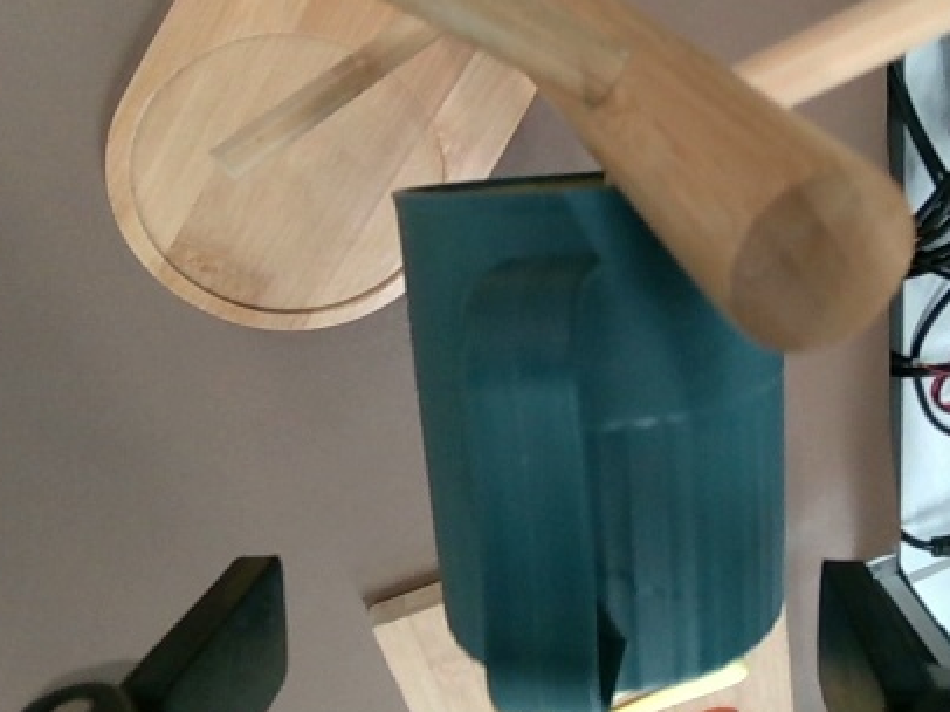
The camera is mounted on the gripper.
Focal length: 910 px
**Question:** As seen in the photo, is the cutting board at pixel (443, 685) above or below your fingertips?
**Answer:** below

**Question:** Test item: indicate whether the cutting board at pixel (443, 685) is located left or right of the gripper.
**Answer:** left

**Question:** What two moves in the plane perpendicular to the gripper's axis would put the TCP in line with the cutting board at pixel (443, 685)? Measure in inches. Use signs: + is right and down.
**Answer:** [-3.4, 8.2]

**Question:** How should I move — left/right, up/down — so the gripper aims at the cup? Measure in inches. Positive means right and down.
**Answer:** [0.3, -1.6]

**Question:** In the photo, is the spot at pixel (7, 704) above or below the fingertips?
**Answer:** below

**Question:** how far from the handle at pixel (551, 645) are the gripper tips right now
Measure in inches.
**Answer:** 0.7

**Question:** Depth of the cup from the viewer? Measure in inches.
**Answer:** 5.9

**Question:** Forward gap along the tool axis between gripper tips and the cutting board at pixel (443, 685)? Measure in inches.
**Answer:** 13.4

